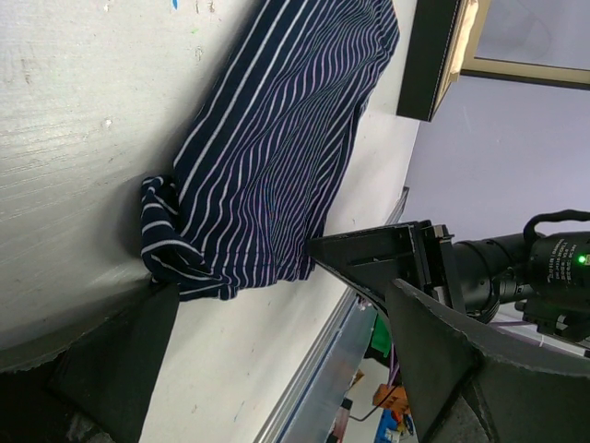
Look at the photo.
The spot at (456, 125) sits 0.814 meters from the camera.
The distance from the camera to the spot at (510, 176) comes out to 0.813 meters.
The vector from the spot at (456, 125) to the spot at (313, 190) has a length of 0.680 meters.
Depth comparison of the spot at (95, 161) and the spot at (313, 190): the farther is the spot at (313, 190).
